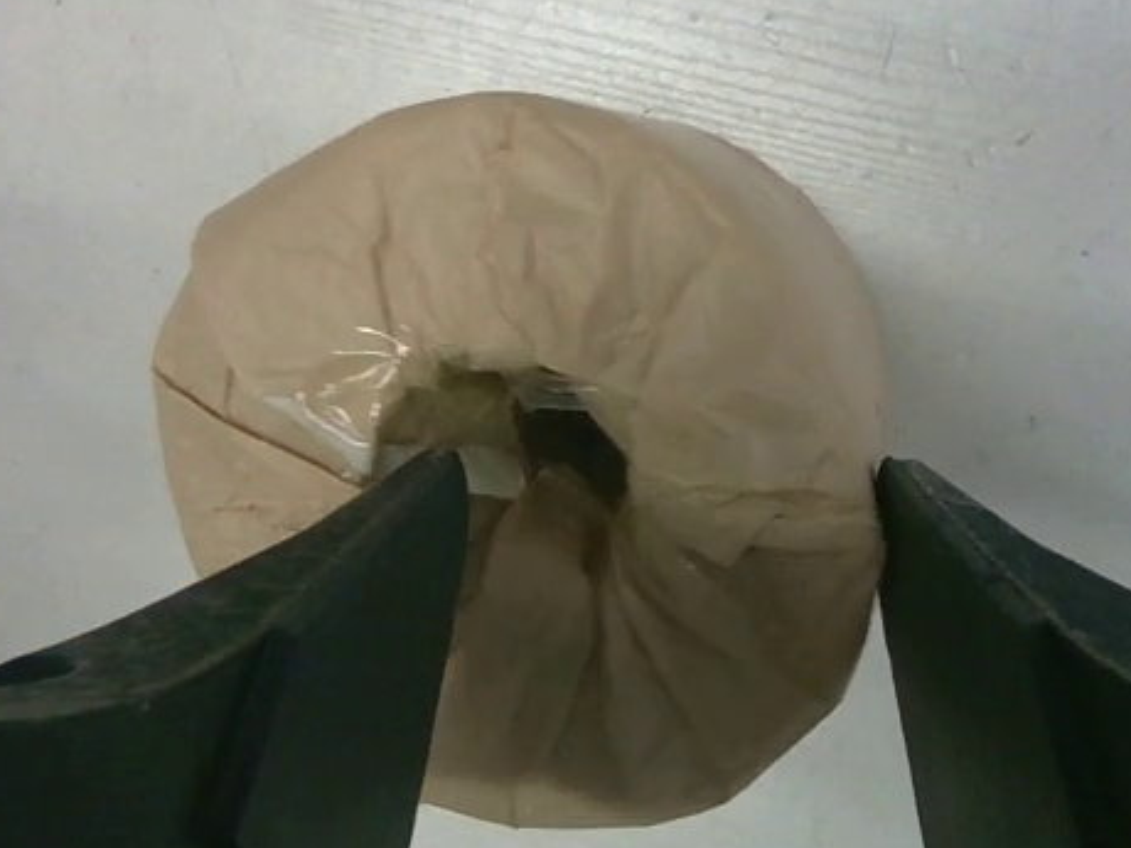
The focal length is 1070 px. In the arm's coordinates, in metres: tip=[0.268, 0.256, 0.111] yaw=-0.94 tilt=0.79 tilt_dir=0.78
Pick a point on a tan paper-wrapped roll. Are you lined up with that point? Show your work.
Tan paper-wrapped roll: at (532, 251)
Spot straight below the gripper: (666, 473)
Gap right in the image ≈ -0.015 m
Gap up in the image ≈ 0.031 m
Image right, in the arm's axes = (cos(yaw), sin(yaw)) = (cos(-0.94), sin(-0.94)) = (0.590, -0.808)
Image up, in the arm's axes = (-sin(yaw), cos(yaw)) = (0.808, 0.590)
Move = gap right × image right + gap up × image up = -0.015 × (0.590, -0.808) + 0.031 × (0.808, 0.590) = (0.016, 0.030) m
Target = tip + move = (0.268, 0.256) + (0.016, 0.030) = (0.284, 0.286) m
Distance to move = √(0.016² + 0.030²) = 0.034 m
Lined up (within 0.02 m)? 0.034 ≥ 0.02, so no
